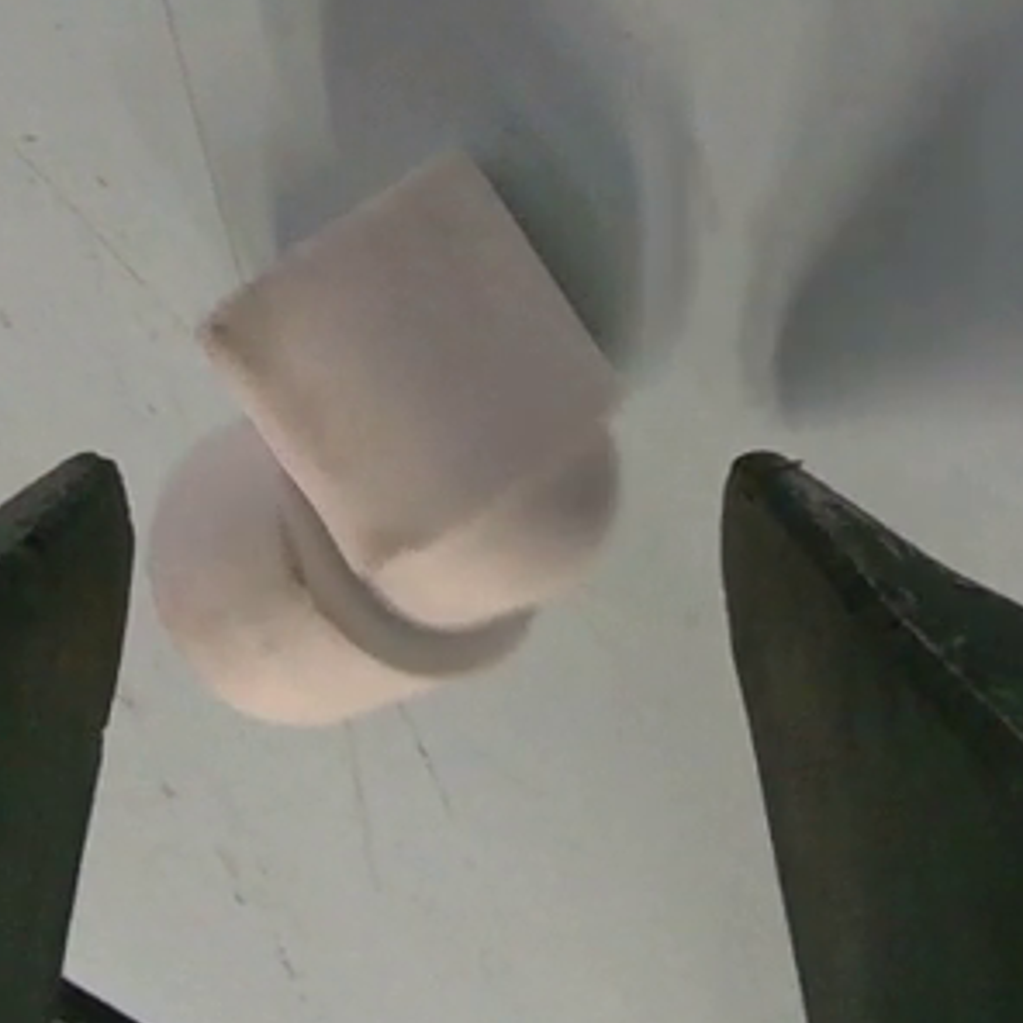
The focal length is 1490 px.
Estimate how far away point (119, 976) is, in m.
0.331
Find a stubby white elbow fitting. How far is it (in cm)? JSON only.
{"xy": [409, 364], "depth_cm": 14.3}
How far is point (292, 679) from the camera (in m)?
0.159
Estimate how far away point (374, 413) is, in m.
0.142
